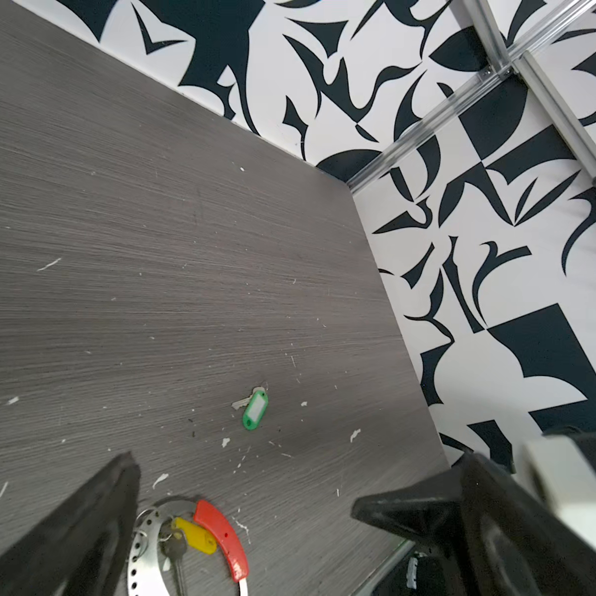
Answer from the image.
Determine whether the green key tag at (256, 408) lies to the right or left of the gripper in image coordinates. Left
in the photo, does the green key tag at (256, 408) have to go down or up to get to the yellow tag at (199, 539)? Down
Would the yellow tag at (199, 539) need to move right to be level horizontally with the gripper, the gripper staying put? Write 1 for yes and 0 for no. 1
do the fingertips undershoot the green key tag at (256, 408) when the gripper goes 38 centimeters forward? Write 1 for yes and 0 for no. 0
